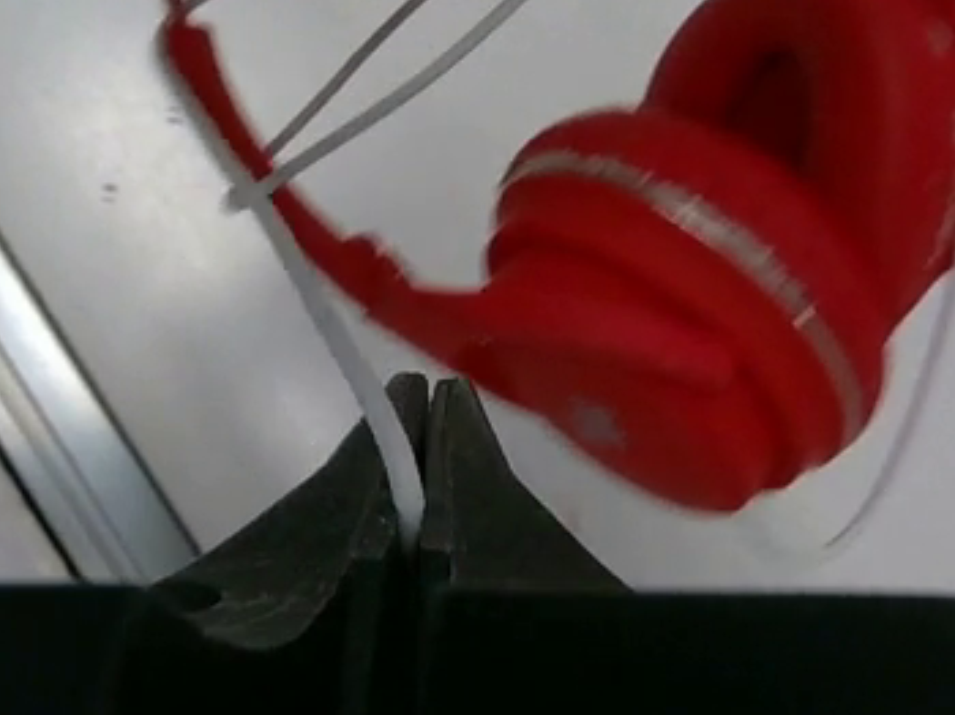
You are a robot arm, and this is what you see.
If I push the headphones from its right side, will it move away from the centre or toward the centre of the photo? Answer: toward the centre
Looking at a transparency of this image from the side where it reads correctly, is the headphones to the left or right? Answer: right
